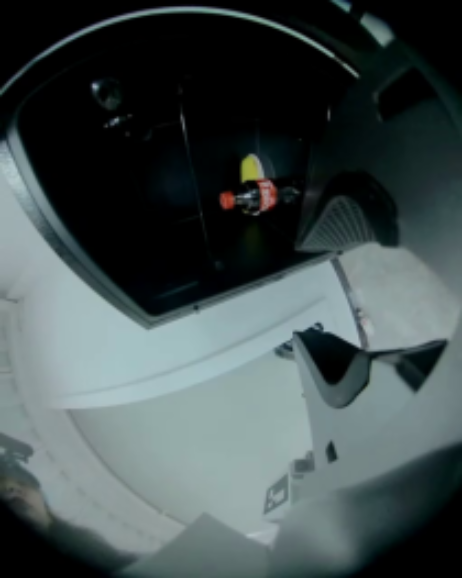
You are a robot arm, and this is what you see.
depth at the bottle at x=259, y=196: 8.2 inches
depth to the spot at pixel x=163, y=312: 9.0 inches
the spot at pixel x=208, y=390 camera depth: 28.5 inches
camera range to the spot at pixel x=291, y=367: 32.6 inches
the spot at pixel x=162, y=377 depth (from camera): 21.8 inches
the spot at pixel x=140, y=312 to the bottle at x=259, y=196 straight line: 11.2 inches
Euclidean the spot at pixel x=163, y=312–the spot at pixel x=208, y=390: 30.3 inches
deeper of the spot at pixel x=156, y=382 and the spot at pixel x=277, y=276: The spot at pixel x=156, y=382
